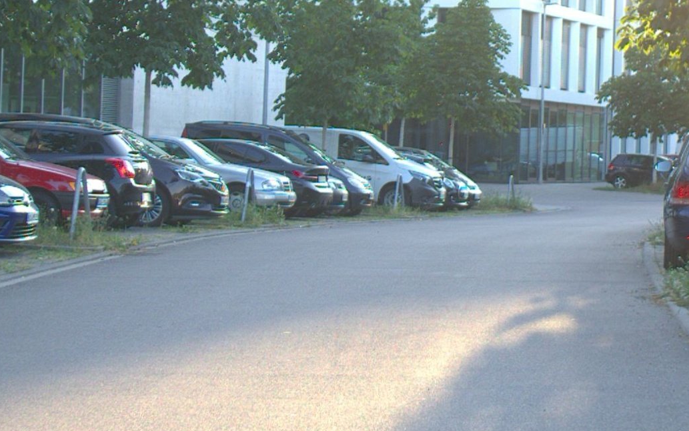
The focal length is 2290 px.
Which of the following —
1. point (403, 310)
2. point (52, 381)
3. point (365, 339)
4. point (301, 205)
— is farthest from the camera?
point (301, 205)

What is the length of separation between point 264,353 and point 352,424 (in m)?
3.36

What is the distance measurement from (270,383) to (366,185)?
111 ft

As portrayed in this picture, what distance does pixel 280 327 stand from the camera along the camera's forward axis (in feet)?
53.2

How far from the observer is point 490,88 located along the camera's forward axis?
6222cm

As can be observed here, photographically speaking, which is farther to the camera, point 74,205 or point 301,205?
point 301,205

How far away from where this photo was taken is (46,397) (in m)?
12.1

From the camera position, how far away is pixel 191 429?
10927mm

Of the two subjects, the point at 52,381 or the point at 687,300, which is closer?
the point at 52,381

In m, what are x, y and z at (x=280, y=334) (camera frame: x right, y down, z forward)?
(-0.44, 0.81, 15.74)

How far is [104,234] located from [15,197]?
91.1 inches

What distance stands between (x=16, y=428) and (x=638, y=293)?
32.3 ft

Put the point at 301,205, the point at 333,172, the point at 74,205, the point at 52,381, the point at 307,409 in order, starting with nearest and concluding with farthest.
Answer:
the point at 307,409 → the point at 52,381 → the point at 74,205 → the point at 301,205 → the point at 333,172

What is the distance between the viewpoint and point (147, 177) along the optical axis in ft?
103

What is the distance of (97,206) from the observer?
27039mm

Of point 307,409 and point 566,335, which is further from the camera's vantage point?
point 566,335

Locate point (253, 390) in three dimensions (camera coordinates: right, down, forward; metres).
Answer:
(-0.50, 0.96, 12.57)

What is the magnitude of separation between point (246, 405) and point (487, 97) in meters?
49.8

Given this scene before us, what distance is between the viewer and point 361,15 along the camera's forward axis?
49.2m

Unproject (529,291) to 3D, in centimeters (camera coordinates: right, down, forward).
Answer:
(160, 65, 1994)

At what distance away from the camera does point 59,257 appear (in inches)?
944

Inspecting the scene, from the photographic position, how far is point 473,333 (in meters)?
15.8

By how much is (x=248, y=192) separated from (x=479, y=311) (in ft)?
56.7
